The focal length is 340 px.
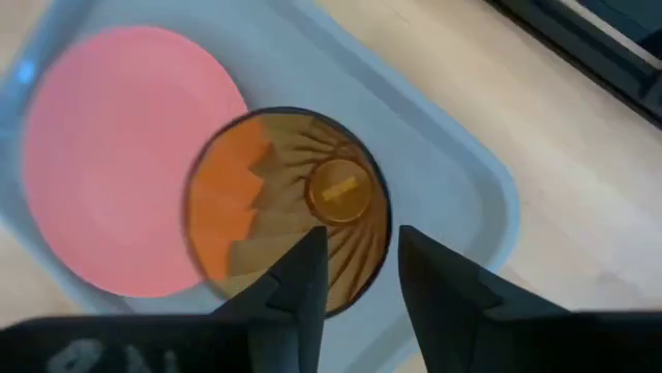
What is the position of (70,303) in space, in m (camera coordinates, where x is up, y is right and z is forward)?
(-0.123, -0.274, 0.355)

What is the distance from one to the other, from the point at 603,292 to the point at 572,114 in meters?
0.140

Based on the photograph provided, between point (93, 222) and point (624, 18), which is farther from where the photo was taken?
point (93, 222)

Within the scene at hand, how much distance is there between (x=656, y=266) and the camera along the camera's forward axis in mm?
249

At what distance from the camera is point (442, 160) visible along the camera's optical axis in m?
0.274

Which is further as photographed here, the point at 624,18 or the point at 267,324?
the point at 624,18

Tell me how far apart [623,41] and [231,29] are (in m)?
0.307

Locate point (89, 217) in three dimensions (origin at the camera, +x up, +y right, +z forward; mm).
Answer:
(-29, -236, 330)

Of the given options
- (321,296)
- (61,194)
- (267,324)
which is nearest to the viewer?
(267,324)

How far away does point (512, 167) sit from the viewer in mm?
264

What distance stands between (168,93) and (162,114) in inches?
0.78

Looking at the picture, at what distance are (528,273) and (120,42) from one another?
420 millimetres

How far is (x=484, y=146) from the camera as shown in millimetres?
267

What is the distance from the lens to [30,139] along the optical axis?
34.8 cm

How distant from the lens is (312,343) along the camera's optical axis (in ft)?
0.244

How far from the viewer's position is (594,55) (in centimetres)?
24.0

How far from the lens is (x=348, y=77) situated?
0.285 m
